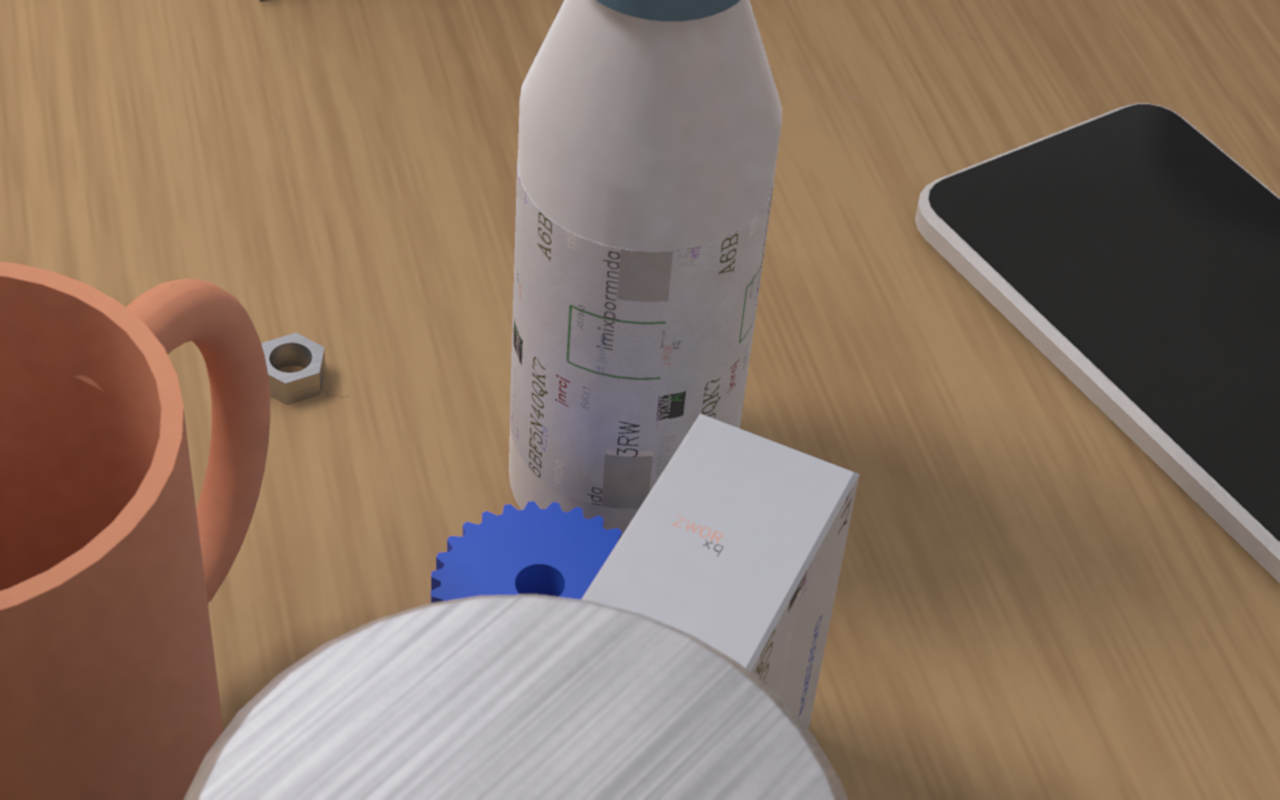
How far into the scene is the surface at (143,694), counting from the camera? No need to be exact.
about 31 centimetres
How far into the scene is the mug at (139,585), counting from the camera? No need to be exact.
about 30 centimetres
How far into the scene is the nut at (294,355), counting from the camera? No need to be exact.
about 46 centimetres
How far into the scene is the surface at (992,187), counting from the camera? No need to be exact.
about 51 centimetres
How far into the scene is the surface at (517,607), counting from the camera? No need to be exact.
about 23 centimetres
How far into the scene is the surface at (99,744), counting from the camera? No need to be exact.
about 31 centimetres
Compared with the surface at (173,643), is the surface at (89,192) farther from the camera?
yes
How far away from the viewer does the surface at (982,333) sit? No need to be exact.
about 48 centimetres
